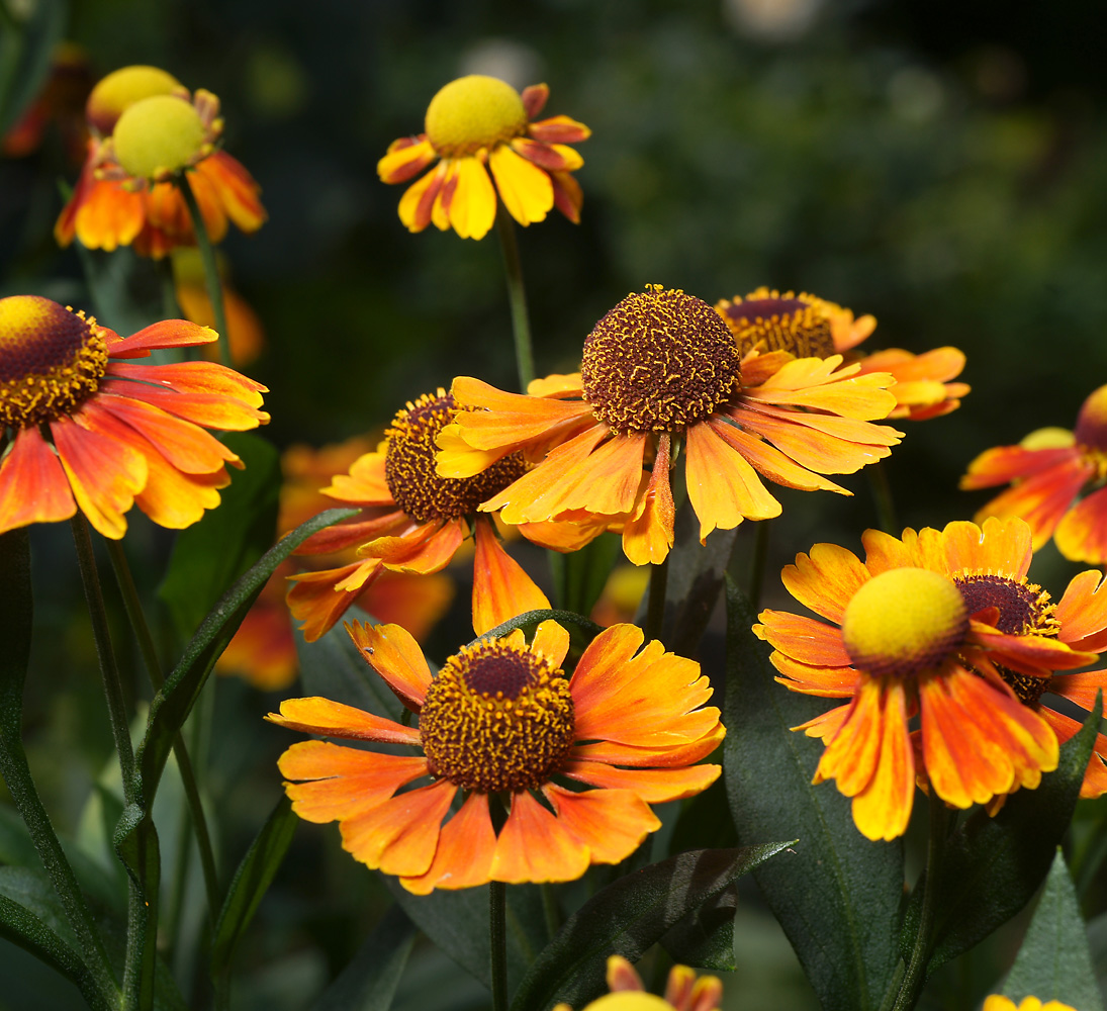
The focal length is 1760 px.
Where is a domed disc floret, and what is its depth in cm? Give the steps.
Position in the image: (497, 719)
Endpoints: (422, 740), (571, 698)
Apparent span = sqrt((571 - 422)**2 + (740 - 698)**2) = 155 px
Real span ~ 1.7 cm
Depth = focal length * real span / apparent span = 1760 * 1.7 / 155 = 19.3 cm
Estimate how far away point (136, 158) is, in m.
0.26
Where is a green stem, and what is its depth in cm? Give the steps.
Position in the image: (177, 740)
Endpoints: (114, 541), (213, 919)
Apparent span = sqrt((213 - 114)**2 + (919 - 541)**2) = 391 px
Real span ~ 4.7 cm
Depth = focal length * real span / apparent span = 1760 * 4.7 / 391 = 21.2 cm
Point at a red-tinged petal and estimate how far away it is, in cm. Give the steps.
Position in the image: (340, 722)
Endpoints: (269, 713), (419, 736)
Apparent span = sqrt((419 - 269)**2 + (736 - 713)**2) = 152 px
Real span ~ 1.7 cm
Depth = focal length * real span / apparent span = 1760 * 1.7 / 152 = 19.7 cm
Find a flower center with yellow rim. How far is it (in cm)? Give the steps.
Position in the image: (659, 362)
Endpoints: (583, 385), (733, 340)
Apparent span = sqrt((733 - 583)**2 + (385 - 340)**2) = 157 px
Real span ~ 1.9 cm
Depth = focal length * real span / apparent span = 1760 * 1.9 / 157 = 21.3 cm
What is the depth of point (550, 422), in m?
0.22
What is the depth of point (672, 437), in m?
0.22
